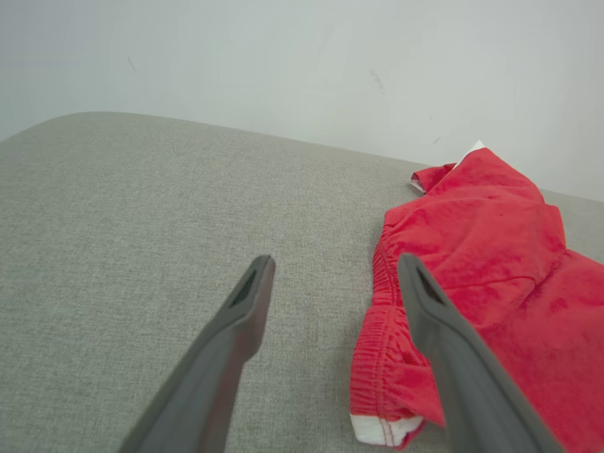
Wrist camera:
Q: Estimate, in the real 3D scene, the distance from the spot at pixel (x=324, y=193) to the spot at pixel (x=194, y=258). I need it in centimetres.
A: Somewhere around 14 centimetres.
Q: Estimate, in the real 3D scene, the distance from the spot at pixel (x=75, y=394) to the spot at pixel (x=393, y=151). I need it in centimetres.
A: Somewhere around 64 centimetres.
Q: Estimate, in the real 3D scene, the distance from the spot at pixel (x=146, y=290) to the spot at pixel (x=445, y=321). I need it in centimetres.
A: Somewhere around 18 centimetres.
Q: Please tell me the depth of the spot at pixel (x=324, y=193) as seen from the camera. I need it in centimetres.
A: About 31 centimetres from the camera.
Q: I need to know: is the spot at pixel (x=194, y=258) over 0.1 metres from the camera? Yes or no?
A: yes
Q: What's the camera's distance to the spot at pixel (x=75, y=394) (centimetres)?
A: That's 15 centimetres.
